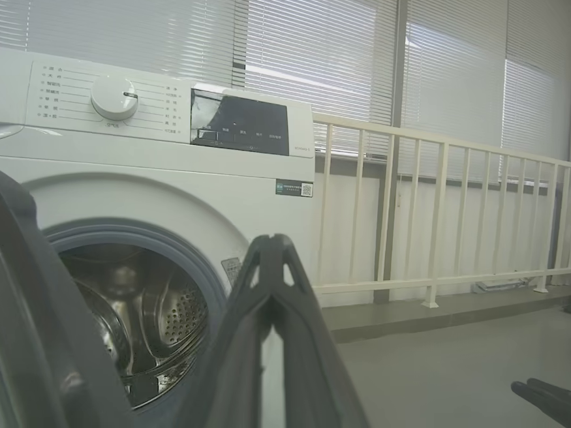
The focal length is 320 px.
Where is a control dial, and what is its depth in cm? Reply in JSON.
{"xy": [113, 89], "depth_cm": 40.0}
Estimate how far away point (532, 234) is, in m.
2.006
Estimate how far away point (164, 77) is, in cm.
44.3
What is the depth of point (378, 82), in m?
1.739
